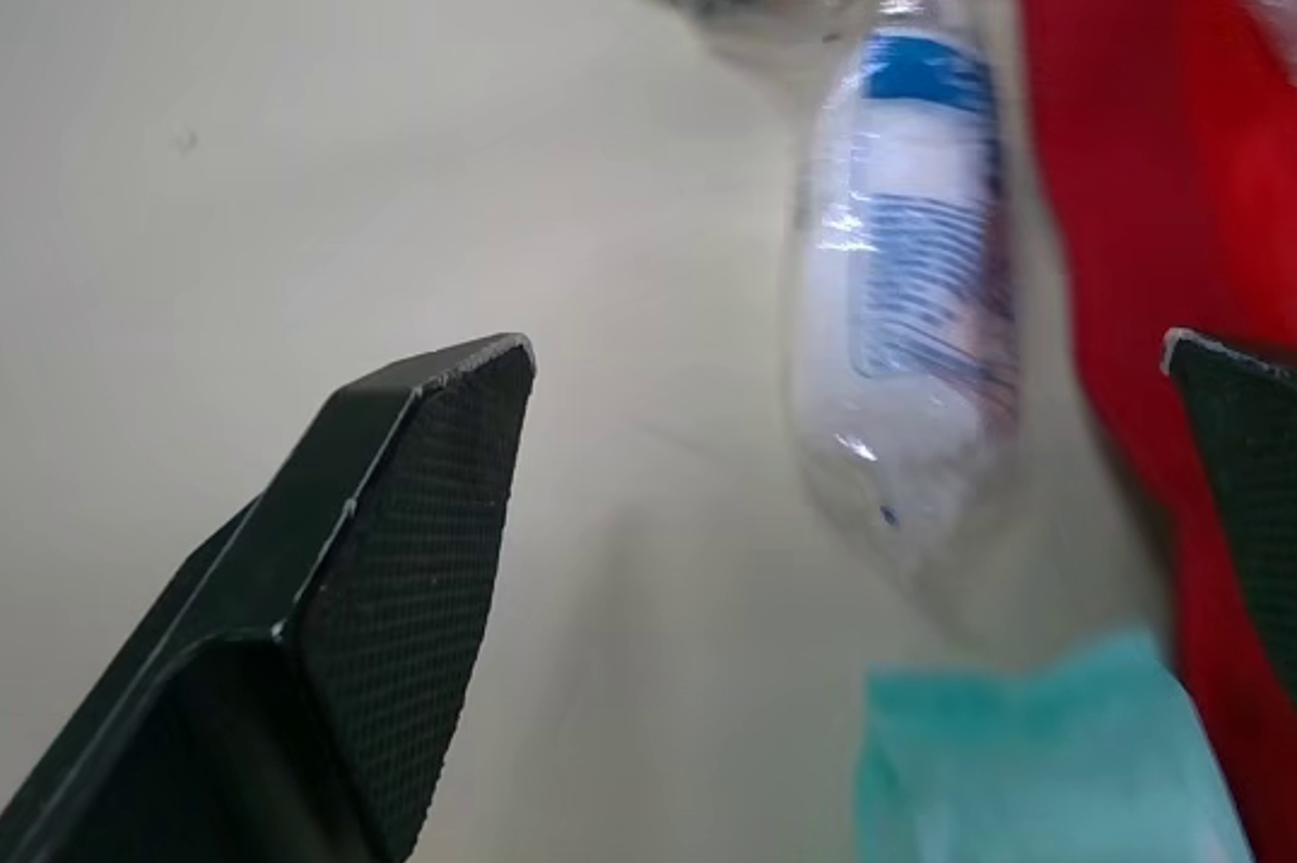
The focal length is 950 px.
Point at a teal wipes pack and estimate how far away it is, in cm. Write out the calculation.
Location: (1035, 784)
Edges: (859, 761), (1216, 761)
Size in the image = 1216 - 859 = 357 px
Actual size ≈ 4.1 cm
Depth = focal length · actual size / size in the image = 950 · 4.1 / 357 = 10.9 cm
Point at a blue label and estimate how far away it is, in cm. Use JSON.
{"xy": [914, 316], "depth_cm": 13.9}
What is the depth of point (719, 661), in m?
0.123
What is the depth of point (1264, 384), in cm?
8.3
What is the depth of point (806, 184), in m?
0.157
